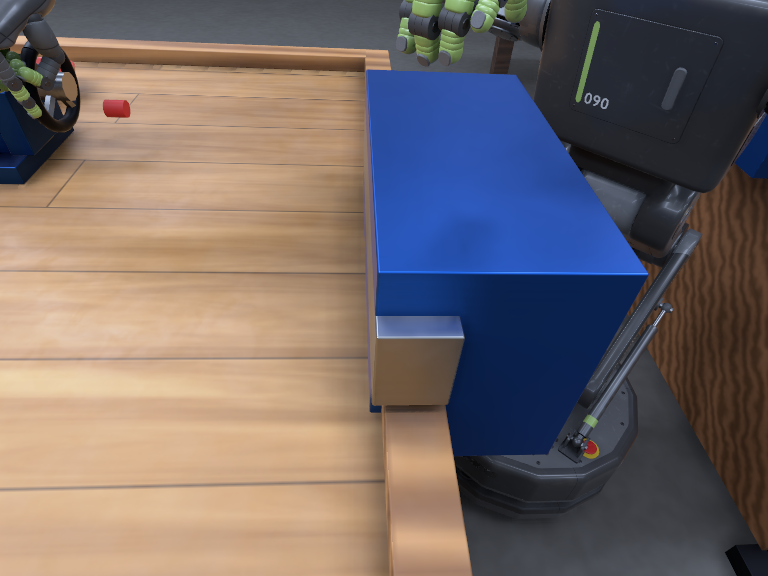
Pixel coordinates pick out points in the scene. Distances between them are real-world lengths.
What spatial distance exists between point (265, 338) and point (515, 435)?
0.833 ft

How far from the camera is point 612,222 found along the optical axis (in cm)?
36.2

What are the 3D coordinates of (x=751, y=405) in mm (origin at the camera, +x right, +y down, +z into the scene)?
(877, 280, 1163)

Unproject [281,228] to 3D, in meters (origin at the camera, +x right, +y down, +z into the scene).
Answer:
(-0.126, -0.073, 0.601)

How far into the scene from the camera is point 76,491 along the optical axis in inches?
14.01

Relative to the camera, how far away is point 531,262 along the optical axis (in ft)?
1.058

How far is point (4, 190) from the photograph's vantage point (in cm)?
63.0

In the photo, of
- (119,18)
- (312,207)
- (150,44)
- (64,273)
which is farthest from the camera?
(119,18)

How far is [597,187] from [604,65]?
0.771 ft

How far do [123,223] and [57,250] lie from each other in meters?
0.076

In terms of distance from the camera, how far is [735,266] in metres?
1.214

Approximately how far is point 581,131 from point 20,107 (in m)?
0.764

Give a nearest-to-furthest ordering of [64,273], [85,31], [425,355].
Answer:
[425,355], [64,273], [85,31]

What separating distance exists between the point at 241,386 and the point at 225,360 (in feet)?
0.114

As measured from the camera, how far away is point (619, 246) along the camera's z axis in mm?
341

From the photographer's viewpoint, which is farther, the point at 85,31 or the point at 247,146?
the point at 85,31

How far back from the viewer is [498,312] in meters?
0.338

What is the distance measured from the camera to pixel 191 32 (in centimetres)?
382.2

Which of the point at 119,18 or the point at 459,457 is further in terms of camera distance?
the point at 119,18

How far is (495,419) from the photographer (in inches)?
17.07

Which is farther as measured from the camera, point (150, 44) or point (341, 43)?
point (341, 43)

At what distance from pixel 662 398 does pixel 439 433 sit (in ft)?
4.605

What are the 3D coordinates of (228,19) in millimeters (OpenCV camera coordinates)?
(-1316, -2272, 4123)
